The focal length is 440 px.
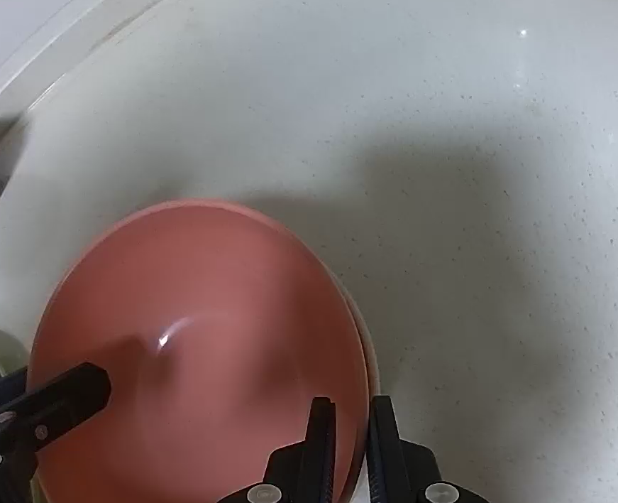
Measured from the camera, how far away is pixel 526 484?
0.466ft

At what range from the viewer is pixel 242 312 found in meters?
0.161

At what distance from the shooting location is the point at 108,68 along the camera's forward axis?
1.198 feet

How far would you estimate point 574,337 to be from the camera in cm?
16.0

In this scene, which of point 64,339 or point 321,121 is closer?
point 64,339

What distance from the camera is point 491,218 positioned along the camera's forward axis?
194 millimetres

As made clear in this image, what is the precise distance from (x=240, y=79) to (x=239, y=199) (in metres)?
0.103

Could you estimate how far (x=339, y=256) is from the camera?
0.209m

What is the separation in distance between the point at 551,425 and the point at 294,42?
28.4cm

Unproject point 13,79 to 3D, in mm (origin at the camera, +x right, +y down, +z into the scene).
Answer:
(-318, -190, 363)

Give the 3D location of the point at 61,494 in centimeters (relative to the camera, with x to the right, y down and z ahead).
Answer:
(-9.0, 8.2, 11.9)

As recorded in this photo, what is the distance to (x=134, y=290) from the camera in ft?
0.532

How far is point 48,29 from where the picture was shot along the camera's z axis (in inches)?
14.03

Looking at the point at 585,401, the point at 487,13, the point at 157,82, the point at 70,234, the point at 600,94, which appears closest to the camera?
the point at 585,401

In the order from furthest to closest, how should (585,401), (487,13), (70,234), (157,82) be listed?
(157,82), (70,234), (487,13), (585,401)

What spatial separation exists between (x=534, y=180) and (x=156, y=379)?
197 millimetres

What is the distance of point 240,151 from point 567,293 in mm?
196

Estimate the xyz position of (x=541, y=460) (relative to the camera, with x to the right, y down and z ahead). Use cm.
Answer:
(9.3, 8.3, 14.4)

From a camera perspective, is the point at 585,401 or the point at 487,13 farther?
the point at 487,13

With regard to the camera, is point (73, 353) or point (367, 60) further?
point (367, 60)

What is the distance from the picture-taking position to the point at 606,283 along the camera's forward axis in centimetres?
16.4

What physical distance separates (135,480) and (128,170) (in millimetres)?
210

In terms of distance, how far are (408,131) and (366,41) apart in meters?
0.088
